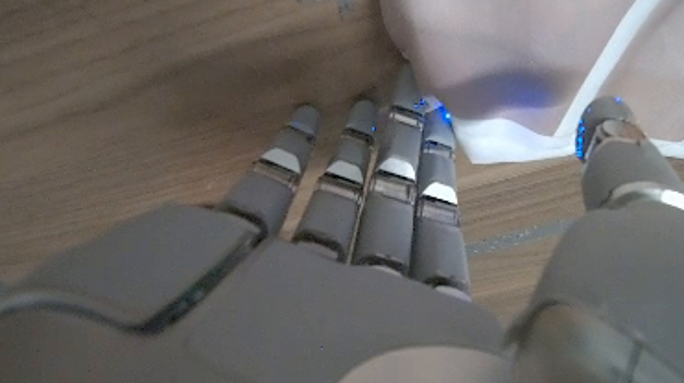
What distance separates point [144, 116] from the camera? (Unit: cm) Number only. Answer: 19.6
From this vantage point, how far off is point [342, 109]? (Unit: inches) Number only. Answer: 7.7
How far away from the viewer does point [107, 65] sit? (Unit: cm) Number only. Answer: 17.6
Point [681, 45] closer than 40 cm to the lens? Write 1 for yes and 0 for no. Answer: 1
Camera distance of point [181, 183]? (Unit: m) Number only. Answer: 0.230
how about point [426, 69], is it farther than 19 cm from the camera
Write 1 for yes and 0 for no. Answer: 0
